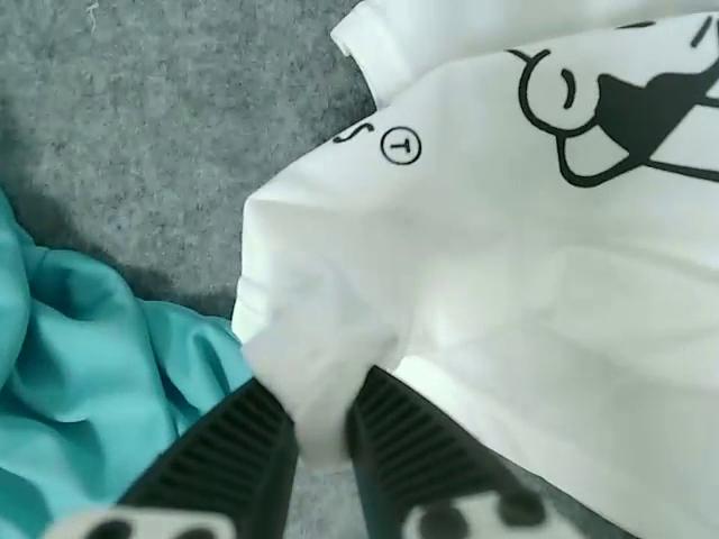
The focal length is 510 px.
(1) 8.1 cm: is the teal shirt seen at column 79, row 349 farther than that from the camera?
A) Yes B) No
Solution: A
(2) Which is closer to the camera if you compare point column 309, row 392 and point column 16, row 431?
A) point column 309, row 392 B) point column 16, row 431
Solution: A
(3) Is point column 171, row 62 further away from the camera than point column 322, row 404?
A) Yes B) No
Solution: A
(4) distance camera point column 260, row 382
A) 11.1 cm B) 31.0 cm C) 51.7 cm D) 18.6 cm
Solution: A
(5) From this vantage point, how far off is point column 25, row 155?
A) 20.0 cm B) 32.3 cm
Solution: A
